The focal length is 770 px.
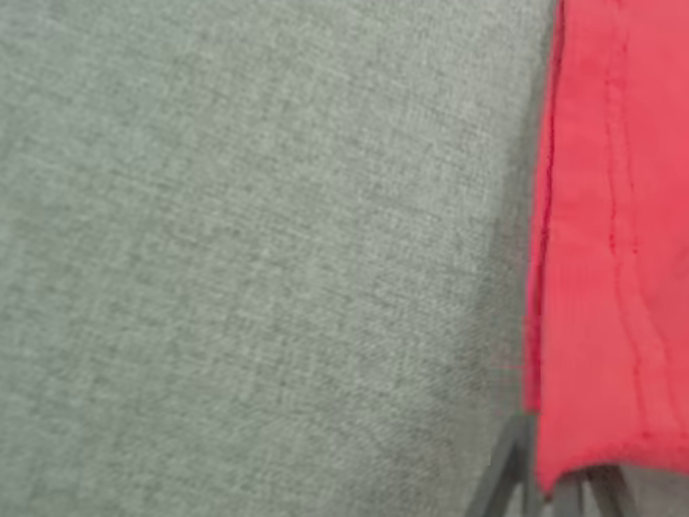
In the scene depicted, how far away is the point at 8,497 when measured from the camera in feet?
0.373

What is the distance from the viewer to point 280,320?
13.3 cm

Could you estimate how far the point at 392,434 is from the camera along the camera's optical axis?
12.8cm

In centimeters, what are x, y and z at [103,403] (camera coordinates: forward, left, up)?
(12.2, 3.5, -2.2)

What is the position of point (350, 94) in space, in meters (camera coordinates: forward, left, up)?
(0.161, -0.002, 0.032)

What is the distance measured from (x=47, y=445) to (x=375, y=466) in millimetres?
47

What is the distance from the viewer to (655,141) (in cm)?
17.3

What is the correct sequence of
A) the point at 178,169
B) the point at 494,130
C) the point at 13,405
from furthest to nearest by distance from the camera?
1. the point at 494,130
2. the point at 178,169
3. the point at 13,405

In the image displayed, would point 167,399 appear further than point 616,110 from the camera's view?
No

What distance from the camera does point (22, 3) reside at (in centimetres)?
15.5

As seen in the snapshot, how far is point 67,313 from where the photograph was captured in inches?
5.01

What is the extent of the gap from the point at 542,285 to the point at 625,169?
0.043 meters

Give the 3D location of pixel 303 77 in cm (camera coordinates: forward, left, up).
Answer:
(16.1, 0.7, 3.5)

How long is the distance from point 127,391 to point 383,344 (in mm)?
41

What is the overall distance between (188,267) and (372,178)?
1.52 inches

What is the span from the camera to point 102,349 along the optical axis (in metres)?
0.125

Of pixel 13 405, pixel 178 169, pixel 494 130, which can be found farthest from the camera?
pixel 494 130

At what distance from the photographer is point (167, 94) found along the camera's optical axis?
15.1cm

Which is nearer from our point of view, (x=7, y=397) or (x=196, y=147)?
(x=7, y=397)

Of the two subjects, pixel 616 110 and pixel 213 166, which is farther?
pixel 616 110

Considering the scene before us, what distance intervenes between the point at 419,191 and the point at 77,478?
77 millimetres

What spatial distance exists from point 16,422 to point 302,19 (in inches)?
3.76

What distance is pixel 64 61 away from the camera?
0.492ft
